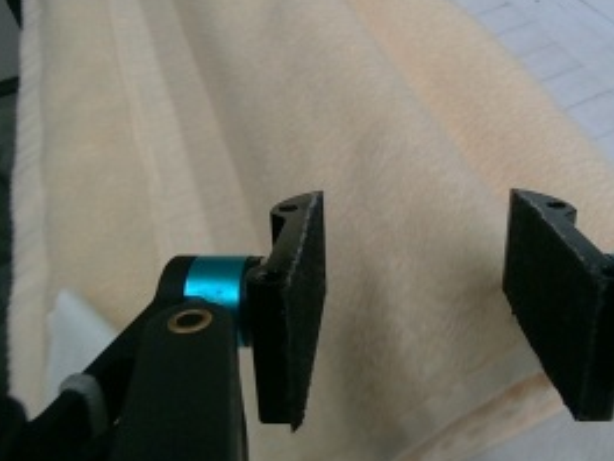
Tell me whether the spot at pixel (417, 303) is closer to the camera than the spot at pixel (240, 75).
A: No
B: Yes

B

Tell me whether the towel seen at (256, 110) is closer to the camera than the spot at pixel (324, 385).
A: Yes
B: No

B

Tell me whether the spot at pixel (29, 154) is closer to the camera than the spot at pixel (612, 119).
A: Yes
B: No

B

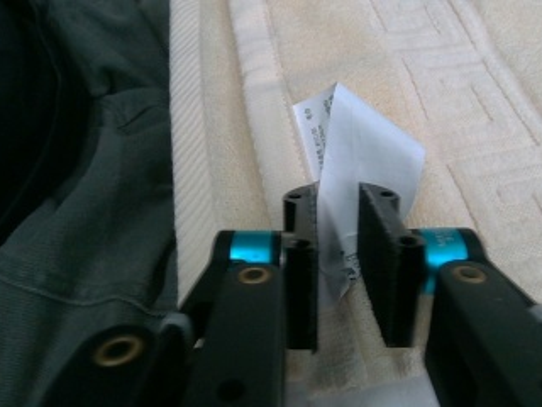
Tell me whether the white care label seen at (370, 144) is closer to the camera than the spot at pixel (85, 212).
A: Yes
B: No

A

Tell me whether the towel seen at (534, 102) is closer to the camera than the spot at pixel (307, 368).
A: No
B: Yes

A

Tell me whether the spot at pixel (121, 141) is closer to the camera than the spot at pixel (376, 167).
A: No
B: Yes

A

